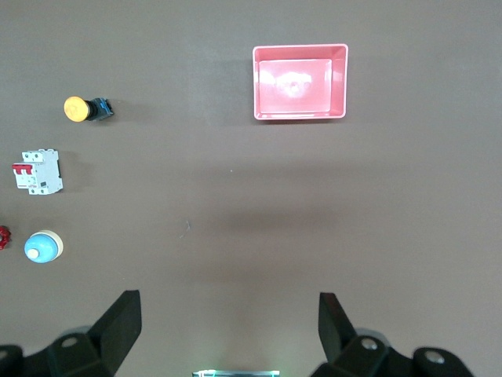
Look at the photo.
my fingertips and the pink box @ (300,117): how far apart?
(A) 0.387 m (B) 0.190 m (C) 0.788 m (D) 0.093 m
A
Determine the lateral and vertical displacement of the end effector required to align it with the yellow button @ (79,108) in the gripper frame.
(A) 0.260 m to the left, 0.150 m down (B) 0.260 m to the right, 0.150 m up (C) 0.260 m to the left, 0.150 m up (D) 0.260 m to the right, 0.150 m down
C
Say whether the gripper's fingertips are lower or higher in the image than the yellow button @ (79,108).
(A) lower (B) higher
A
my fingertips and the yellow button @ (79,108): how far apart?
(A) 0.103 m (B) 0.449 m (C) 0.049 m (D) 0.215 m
B
